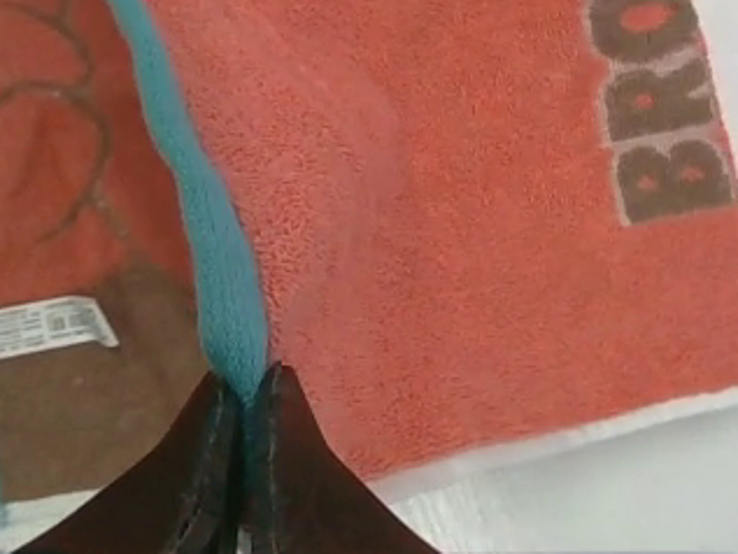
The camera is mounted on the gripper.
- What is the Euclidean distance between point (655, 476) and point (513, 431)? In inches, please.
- 2.0 inches.
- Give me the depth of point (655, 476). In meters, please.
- 0.295 meters.
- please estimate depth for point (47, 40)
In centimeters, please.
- 28.3 centimeters.
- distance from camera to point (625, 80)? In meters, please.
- 0.292 meters.
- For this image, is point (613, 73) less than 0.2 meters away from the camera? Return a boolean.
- False
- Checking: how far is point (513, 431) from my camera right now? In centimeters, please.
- 27.8 centimeters.
